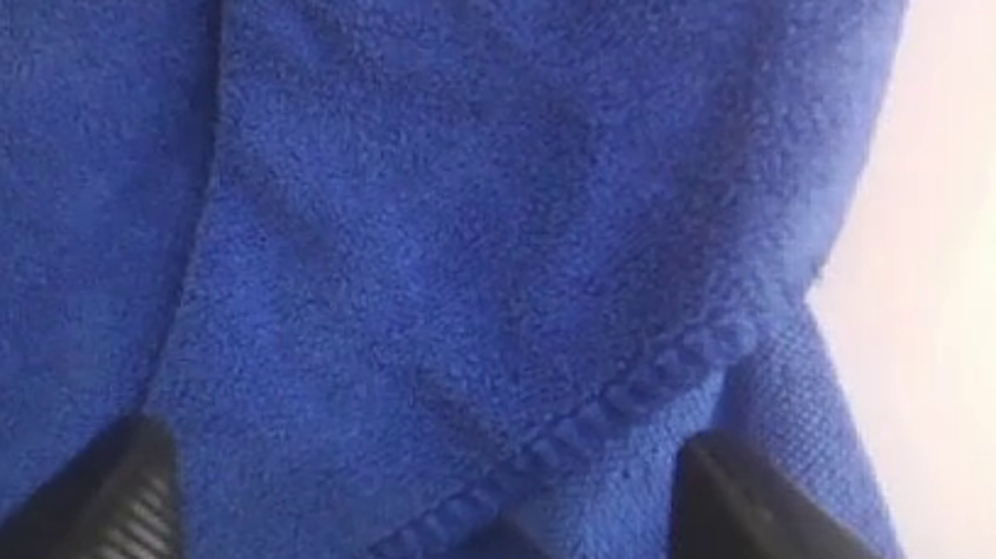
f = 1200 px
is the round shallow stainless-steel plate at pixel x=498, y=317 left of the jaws This image doesn't seem to have a round shallow stainless-steel plate in it.
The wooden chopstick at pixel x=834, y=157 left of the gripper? This photo doesn't show any wooden chopstick.
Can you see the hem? yes
